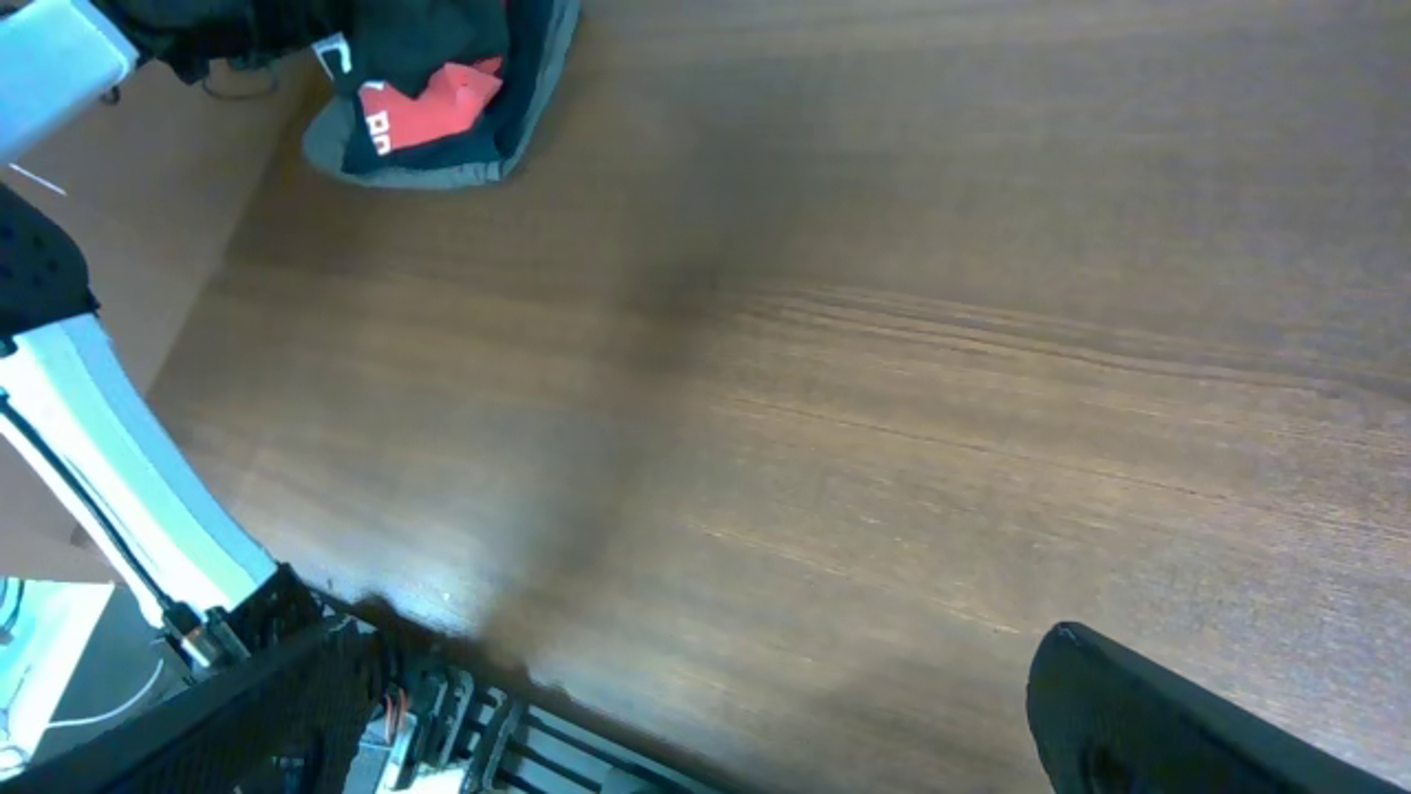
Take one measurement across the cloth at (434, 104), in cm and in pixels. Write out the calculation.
Actual size ≈ 5.6 cm
Opposite edges: (429, 80), (442, 136)
Size in pixels = √((442 − 429)² + (136 − 80)²) = 57 px
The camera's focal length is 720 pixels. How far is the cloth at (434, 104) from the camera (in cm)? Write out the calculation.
Distance = focal length × actual size / size in pixels = 720 × 5.6 / 57 = 70.7 cm
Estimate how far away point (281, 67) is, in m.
0.98
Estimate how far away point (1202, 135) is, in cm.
49.0
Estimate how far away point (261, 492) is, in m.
0.74
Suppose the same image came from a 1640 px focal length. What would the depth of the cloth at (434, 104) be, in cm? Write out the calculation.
Distance = focal length × actual size / size in pixels = 1640 × 5.6 / 57 = 161.1 cm
